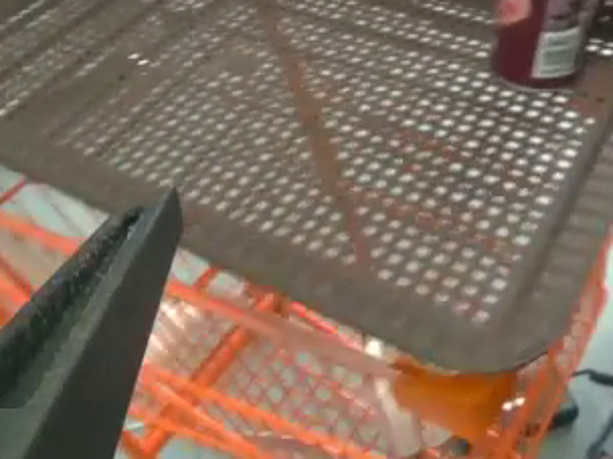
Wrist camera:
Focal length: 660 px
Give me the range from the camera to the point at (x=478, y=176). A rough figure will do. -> 0.39 m.
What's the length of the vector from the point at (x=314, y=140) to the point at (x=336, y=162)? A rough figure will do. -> 0.03 m.
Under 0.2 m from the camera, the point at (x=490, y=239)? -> No.
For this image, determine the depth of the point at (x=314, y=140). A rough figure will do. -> 0.44 m.
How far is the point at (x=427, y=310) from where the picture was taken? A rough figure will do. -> 0.27 m.
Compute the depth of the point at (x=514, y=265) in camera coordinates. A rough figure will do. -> 0.34 m.
